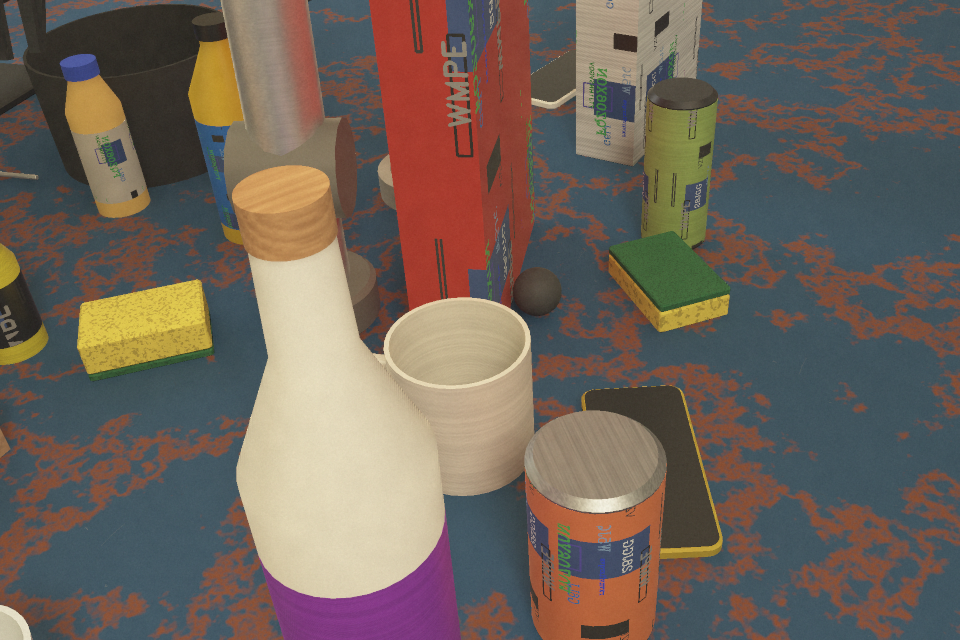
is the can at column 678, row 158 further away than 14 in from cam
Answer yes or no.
yes
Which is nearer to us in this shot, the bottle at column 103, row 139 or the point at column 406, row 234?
the point at column 406, row 234
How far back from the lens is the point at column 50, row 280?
approx. 32 in
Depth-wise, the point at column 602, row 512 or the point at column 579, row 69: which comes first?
the point at column 602, row 512
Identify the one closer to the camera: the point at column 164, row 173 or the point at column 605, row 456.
the point at column 605, row 456
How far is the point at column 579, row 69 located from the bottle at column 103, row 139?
approx. 17 in
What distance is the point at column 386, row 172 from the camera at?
approx. 35 in
